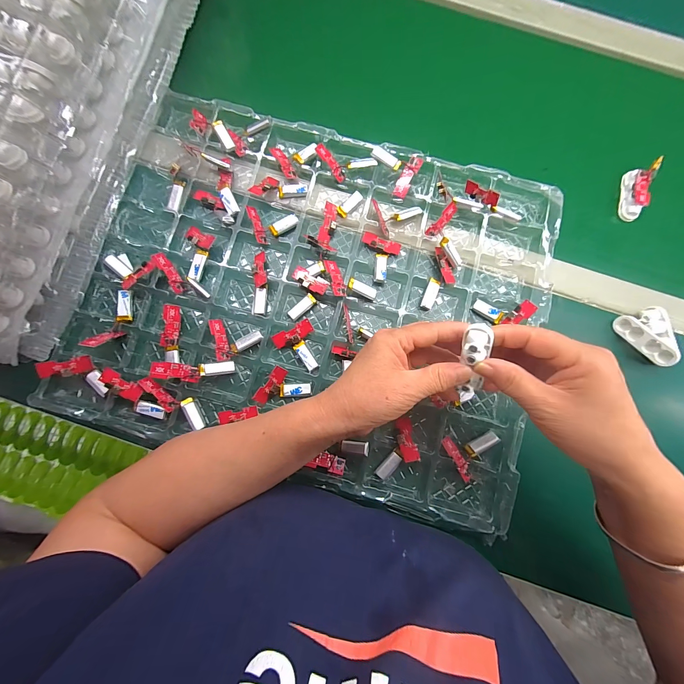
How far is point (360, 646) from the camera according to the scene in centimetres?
17.7

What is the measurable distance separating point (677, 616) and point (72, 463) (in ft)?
1.775

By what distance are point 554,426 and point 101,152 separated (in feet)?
1.609

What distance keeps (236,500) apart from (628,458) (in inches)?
10.82

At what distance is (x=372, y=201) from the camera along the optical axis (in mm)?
346

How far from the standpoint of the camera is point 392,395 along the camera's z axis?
22.5 cm

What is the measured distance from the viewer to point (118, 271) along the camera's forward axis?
0.328 meters

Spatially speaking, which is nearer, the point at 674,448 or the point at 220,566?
the point at 220,566

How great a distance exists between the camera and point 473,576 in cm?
23.5

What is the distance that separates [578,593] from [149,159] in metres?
0.630

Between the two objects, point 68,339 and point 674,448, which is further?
point 674,448

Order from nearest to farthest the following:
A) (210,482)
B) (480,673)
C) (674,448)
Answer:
(480,673) < (210,482) < (674,448)

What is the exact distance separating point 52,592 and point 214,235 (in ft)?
1.040

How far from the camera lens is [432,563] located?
0.756 ft

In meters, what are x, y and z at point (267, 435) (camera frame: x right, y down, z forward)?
(-0.059, 0.073, 0.241)

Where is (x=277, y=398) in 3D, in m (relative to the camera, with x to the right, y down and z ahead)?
(-0.069, 0.060, 0.324)

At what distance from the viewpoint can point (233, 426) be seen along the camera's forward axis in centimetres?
26.6

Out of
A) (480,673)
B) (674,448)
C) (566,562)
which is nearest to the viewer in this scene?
(480,673)

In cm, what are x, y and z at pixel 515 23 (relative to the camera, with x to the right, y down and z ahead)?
(22.3, -40.8, 39.2)

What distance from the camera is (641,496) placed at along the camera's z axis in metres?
0.192

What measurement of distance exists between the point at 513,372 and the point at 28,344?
448mm

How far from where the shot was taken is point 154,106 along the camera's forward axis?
0.347 metres

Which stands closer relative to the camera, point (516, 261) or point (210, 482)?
point (210, 482)
